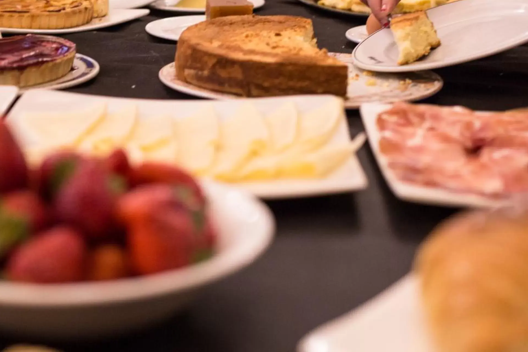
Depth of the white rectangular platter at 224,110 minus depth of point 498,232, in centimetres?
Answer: 33.4 cm
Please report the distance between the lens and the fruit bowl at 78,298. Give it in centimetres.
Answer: 68.0 cm
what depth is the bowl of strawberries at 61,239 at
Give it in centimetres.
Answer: 69.2 cm
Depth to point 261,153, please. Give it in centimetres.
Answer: 91.9 cm
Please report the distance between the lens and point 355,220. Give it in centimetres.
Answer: 87.1 cm
